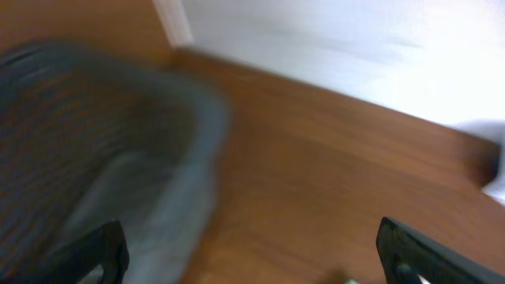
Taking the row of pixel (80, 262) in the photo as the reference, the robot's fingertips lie above it.
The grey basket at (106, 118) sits 44.6 cm from the gripper's fingertips.
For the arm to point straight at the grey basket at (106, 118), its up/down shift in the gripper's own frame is 8.8 cm down.
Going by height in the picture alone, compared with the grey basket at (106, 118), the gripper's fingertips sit lower.
